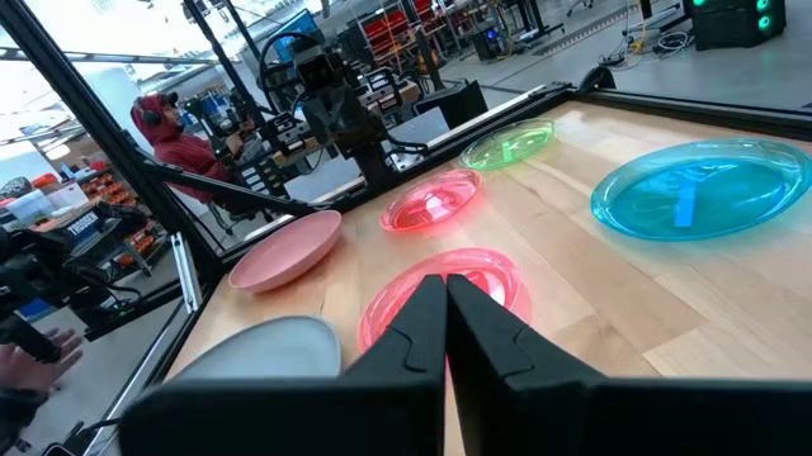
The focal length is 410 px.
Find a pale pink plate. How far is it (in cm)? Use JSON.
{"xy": [297, 246], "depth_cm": 70.0}
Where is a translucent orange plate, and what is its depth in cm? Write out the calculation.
Pixel: (440, 195)
Opposite edges: (382, 226), (480, 177)
Size in pixels = sqrt((480 - 382)^2 + (226 - 177)^2) = 110 px
Real size: about 15.7 cm
Distance = focal length * real size / size in pixels = 410 * 15.7 / 110 = 58.5 cm
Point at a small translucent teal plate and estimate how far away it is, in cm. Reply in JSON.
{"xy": [700, 189], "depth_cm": 35.4}
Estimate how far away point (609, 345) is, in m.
0.271
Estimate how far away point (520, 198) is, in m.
0.500
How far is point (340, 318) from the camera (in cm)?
44.9
